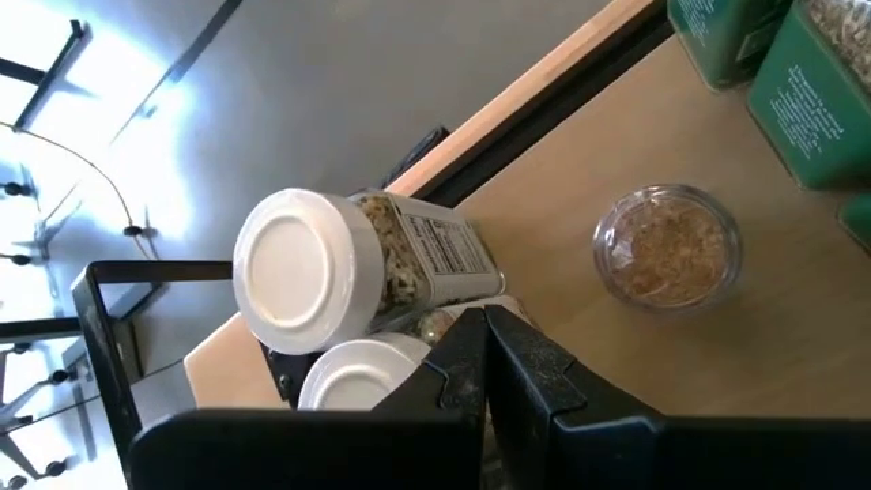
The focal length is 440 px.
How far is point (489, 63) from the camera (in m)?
1.093
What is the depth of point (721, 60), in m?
0.137
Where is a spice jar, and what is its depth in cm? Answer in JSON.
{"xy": [667, 240], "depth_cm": 12.0}
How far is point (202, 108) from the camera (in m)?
1.638
